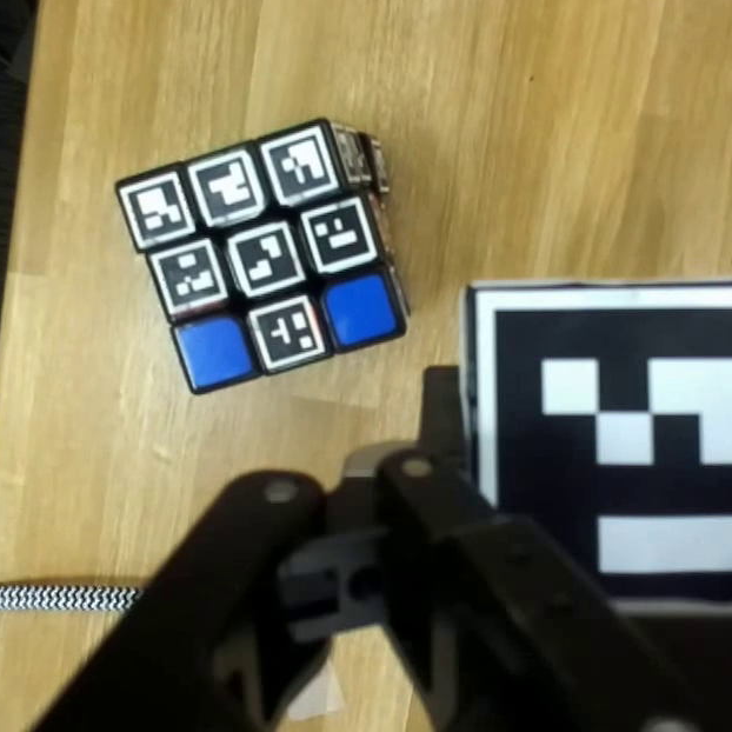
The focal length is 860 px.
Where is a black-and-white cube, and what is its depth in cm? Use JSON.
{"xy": [263, 247], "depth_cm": 20.6}
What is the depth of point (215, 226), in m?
0.21
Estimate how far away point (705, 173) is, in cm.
25.4
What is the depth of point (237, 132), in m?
0.26
